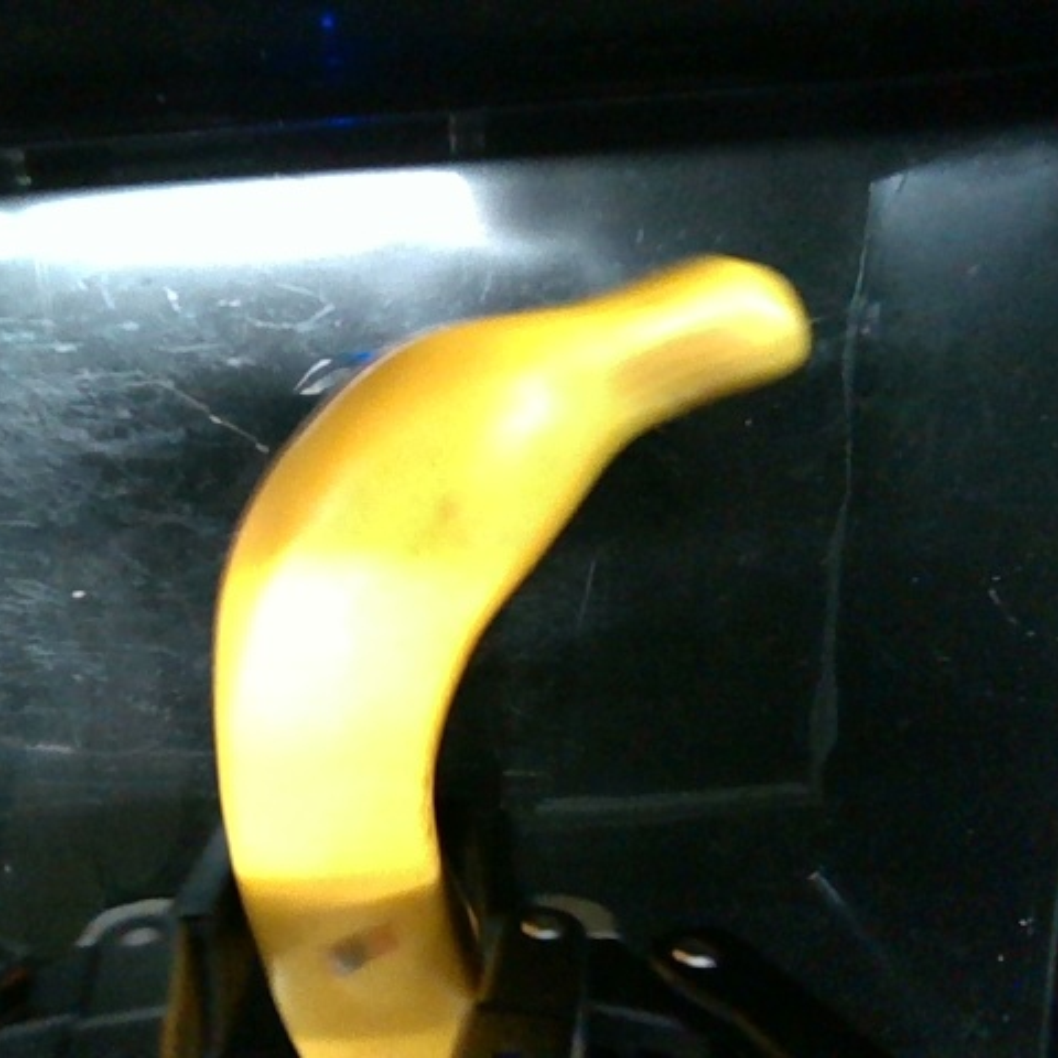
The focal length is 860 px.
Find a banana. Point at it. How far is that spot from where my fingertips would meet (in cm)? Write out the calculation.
Where the fingertips would meet: at (367, 861), depth ≈ 16.4 cm
Banana: at (371, 662), depth ≈ 12.4 cm
Ahead = object depth - fingertip depth = 12.4 - 16.4 = -4.0 cm
Right of the fingertips ≈ 0.3 cm
Down from the fingertips ≈ -4.4 cm
Straight-line distance = √(ahead² + right² + down²) = √((-4.0)² + 0.3² + (-4.4)²) = 6.0 cm
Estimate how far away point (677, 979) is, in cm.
10.7
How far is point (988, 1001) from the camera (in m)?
0.179
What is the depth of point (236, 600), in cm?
12.3
